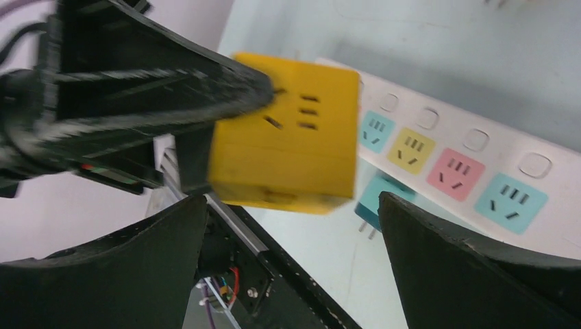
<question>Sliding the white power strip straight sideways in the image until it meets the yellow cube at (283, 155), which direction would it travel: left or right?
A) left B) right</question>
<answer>A</answer>
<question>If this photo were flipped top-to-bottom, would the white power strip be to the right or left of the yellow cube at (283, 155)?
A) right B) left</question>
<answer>A</answer>
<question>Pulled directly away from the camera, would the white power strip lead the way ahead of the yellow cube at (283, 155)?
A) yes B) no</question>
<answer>A</answer>
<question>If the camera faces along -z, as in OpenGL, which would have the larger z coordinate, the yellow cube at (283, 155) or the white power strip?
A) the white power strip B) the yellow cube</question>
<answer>B</answer>
